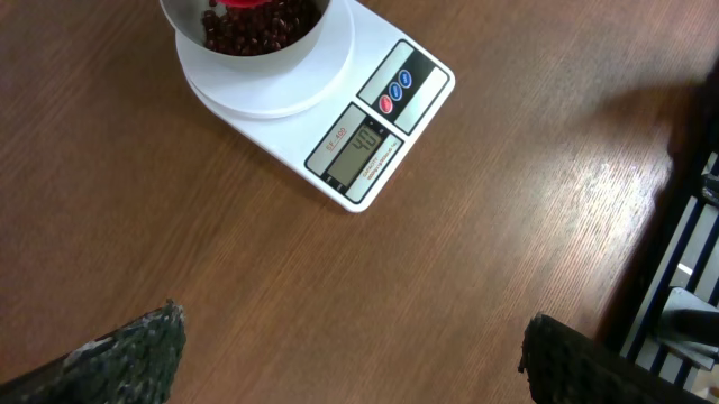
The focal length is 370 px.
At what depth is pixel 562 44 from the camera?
1.136ft

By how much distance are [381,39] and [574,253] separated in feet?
0.813

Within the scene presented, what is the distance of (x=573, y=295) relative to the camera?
0.306 metres

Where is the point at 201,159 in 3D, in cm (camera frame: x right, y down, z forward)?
(-13.6, -3.7, 31.2)

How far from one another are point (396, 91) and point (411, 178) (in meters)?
0.075

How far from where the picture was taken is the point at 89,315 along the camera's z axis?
286 millimetres

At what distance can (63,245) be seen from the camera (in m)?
0.295

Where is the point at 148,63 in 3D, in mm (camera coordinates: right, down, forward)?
(-190, -126, 325)

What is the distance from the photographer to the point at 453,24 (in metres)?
0.344

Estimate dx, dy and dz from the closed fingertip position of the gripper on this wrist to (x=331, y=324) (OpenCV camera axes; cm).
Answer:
(-2.2, 6.4, 19.8)

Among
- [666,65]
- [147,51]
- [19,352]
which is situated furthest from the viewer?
[666,65]

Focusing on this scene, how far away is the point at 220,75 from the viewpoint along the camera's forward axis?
28.1cm

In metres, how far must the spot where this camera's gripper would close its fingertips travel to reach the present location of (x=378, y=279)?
0.208

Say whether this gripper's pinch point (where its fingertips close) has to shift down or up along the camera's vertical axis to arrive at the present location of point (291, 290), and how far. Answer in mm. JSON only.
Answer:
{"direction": "down", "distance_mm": 37}

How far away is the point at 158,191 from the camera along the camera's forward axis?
30.6 cm

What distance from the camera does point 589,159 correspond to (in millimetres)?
328

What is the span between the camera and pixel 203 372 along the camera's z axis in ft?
0.927

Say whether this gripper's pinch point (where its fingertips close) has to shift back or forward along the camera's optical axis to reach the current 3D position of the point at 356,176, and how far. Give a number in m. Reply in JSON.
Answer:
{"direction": "forward", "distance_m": 0.201}

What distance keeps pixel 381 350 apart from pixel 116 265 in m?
0.225

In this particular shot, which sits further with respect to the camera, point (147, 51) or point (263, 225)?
point (147, 51)

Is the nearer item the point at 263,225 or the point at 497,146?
the point at 263,225

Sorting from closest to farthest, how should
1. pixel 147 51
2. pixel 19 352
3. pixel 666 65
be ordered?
1. pixel 19 352
2. pixel 147 51
3. pixel 666 65

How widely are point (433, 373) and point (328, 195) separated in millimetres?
165

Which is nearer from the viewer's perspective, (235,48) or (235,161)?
(235,48)

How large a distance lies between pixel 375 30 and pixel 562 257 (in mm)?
253

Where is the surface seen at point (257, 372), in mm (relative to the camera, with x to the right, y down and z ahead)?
(-80, 132, 284)

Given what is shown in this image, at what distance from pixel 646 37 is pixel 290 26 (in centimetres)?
34.2
